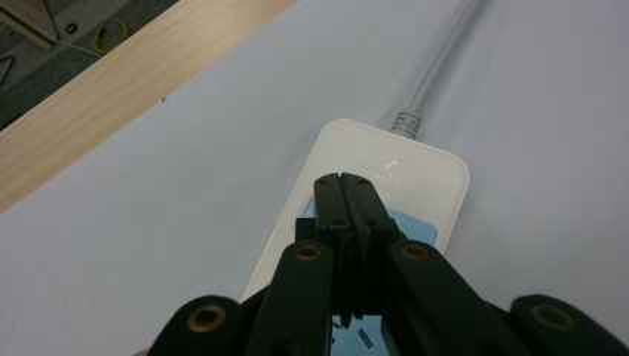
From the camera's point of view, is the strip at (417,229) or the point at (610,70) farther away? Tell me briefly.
The point at (610,70), by depth.
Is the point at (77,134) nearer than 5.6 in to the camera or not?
No.
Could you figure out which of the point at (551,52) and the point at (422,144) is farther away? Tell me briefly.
Farther: the point at (551,52)
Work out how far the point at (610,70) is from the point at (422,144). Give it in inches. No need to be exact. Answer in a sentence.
They're about 5 in apart.
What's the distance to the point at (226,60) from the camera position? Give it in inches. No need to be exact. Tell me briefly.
Somewhere near 9 in.
